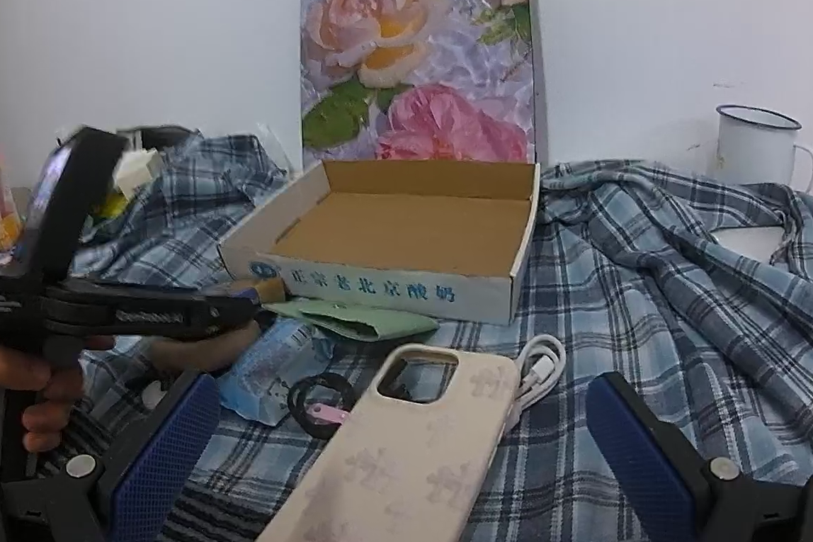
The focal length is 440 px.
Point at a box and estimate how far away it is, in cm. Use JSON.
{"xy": [401, 280], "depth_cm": 28.5}
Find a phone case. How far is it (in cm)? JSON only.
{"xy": [387, 490], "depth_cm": 15.3}
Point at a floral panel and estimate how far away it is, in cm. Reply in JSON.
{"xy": [419, 57], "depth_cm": 46.4}
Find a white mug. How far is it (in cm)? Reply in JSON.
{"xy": [755, 156], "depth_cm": 32.4}
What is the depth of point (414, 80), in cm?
47.3
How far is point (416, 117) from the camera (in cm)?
48.3
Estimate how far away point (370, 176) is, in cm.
46.8
